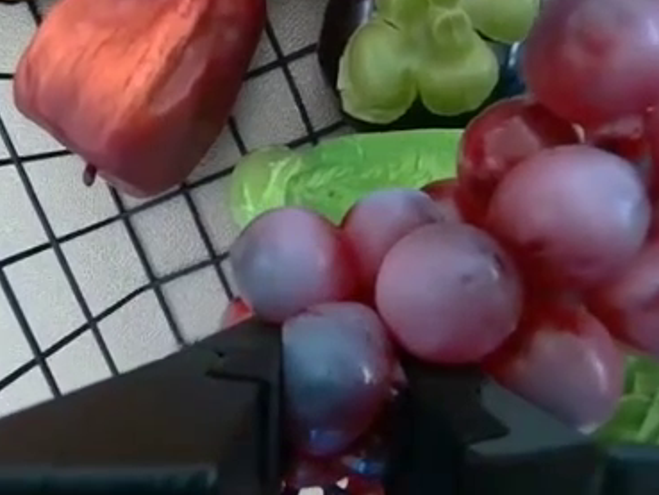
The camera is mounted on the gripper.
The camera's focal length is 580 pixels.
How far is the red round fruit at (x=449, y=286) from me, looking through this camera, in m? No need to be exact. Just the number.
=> 0.07
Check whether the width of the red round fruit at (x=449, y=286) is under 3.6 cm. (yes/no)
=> Yes.
